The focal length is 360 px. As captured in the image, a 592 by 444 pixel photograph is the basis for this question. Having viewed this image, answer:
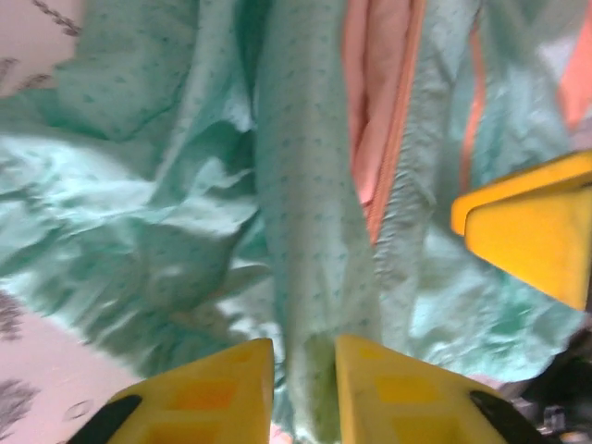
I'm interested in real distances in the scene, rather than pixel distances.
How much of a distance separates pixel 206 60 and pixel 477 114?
0.198 meters

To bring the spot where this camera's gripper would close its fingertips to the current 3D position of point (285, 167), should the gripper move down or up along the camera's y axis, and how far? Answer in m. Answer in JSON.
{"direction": "up", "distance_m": 0.050}

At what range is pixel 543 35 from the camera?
25.1 centimetres

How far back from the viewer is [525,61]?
25.2cm

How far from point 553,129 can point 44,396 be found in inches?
13.32

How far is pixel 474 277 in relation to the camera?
0.758 feet

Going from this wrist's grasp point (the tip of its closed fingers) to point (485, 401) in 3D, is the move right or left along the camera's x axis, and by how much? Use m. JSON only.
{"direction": "right", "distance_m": 0.030}

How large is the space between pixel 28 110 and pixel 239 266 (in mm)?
81

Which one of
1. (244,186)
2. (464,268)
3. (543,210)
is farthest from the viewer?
(464,268)

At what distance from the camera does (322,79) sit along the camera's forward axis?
0.108 m

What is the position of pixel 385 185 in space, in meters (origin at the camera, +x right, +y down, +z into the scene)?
(0.039, -0.017, 0.165)

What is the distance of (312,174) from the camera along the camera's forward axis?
0.324 ft

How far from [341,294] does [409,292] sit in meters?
0.084

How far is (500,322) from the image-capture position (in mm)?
257

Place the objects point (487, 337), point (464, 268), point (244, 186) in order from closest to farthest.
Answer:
1. point (244, 186)
2. point (464, 268)
3. point (487, 337)

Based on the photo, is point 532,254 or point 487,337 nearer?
point 532,254

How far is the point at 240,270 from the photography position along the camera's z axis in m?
0.138

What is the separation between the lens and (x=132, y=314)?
116 millimetres

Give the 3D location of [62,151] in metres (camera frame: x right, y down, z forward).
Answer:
(-0.064, -0.019, 0.096)

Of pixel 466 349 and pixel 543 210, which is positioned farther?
pixel 466 349

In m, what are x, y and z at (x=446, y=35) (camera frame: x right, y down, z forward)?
(0.076, -0.097, 0.186)

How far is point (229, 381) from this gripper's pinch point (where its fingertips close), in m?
0.028

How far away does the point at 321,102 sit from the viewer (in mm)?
106

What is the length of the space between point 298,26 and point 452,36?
0.119 meters

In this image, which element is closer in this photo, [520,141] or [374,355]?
[374,355]

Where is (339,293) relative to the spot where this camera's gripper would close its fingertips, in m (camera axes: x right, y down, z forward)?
(0.009, -0.016, 0.000)

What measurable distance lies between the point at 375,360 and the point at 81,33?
4.86 inches
